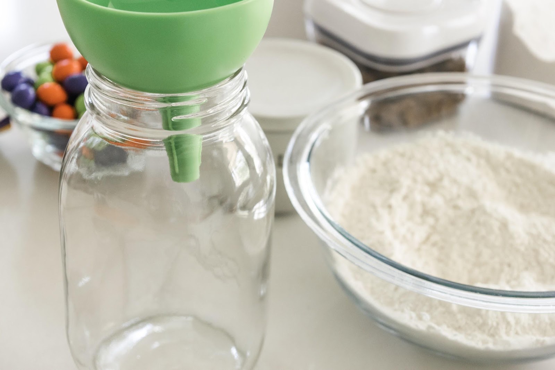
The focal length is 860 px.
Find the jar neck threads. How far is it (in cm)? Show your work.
Location: (168, 116)
Opposite edges: (87, 109), (231, 121)
Size in pixels = sqrt((231 - 87)**2 + (121 - 109)**2) = 144 px
Real size ~ 7.6 cm
Distance from the camera = focal length * real size / size in pixels = 860 * 7.6 / 144 = 45.4 cm
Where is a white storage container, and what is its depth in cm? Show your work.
Location: (295, 91)
Opposite edges: (276, 211), (309, 43)
Size in pixels = sqrt((309 - 276)**2 + (211 - 43)**2) = 171 px
Real size ~ 13.1 cm
Distance from the camera = focal length * real size / size in pixels = 860 * 13.1 / 171 = 65.9 cm
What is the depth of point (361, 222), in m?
0.58
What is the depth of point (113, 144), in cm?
47.5
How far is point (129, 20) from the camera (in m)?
0.39
